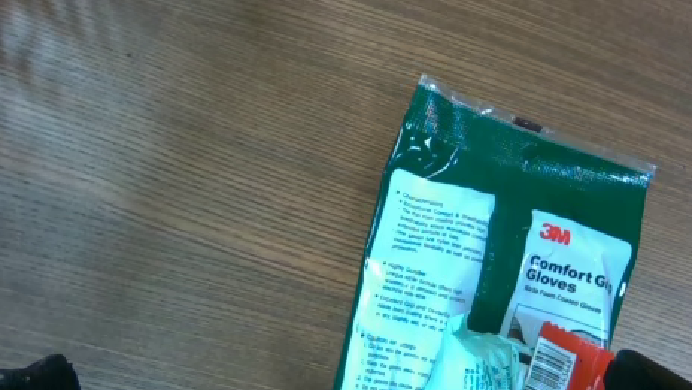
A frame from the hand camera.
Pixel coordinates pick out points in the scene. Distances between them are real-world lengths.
- pixel (642, 94) / pixel (677, 290) distance: 109 mm
- greater camera distance (pixel (677, 290), pixel (372, 290)): pixel (677, 290)
- pixel (140, 159)–pixel (6, 63) distance: 73 mm
- front-most of pixel (140, 159), pixel (642, 94): pixel (140, 159)
- depth reading for pixel (546, 260): 230 mm
- pixel (546, 260) → pixel (355, 63) length: 135 mm
- pixel (355, 63) depth value: 246 mm
- pixel (6, 63) z distance from camera: 221 mm
